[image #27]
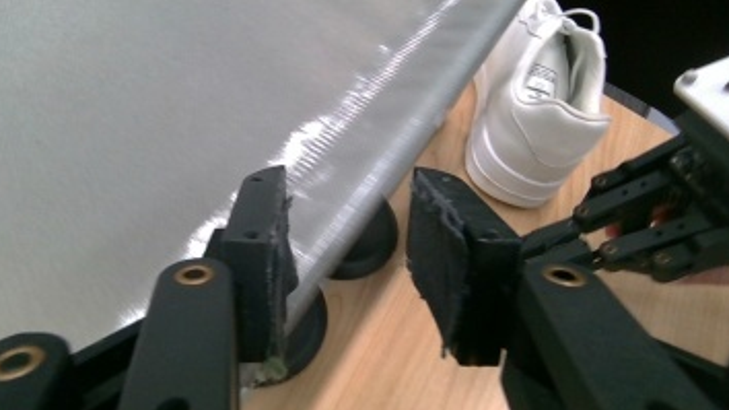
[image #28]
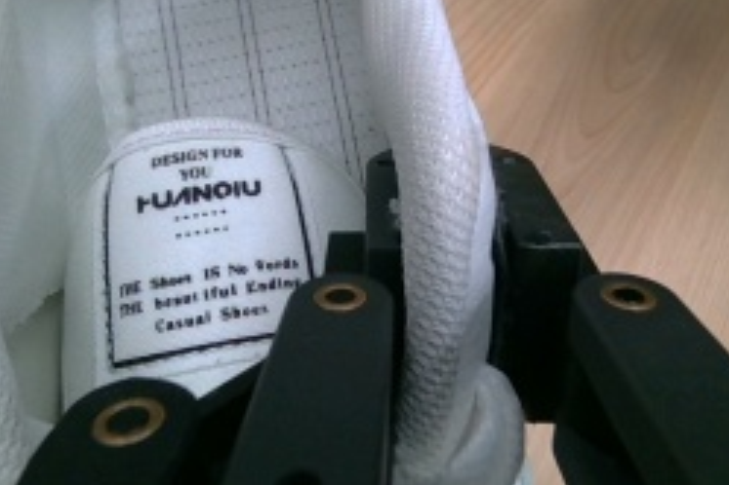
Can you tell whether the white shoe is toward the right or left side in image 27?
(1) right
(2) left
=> 1
